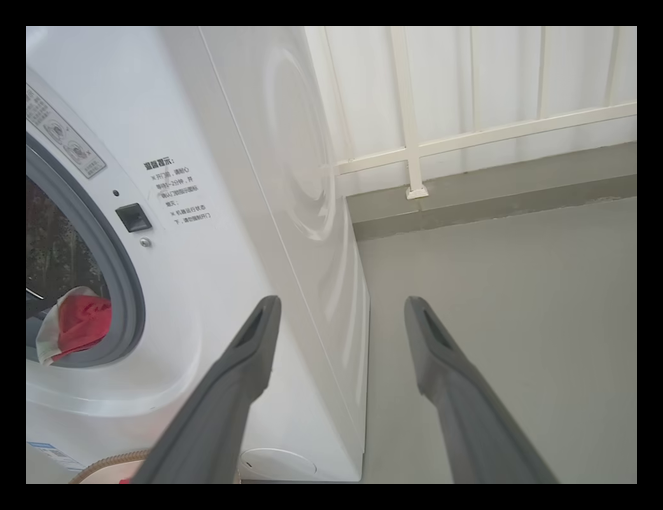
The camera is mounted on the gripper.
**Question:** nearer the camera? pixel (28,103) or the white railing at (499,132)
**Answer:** pixel (28,103)

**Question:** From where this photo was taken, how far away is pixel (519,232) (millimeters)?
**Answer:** 835

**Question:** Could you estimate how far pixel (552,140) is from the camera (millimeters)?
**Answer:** 926

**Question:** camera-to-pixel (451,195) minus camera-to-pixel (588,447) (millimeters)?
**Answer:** 553

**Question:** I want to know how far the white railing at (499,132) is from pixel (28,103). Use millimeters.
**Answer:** 993

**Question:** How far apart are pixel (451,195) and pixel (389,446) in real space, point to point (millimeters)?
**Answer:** 735

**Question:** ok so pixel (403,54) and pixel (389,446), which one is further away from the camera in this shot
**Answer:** pixel (403,54)

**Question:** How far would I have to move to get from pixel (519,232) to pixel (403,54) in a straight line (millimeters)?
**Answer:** 555

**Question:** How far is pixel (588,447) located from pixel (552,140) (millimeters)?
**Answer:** 868

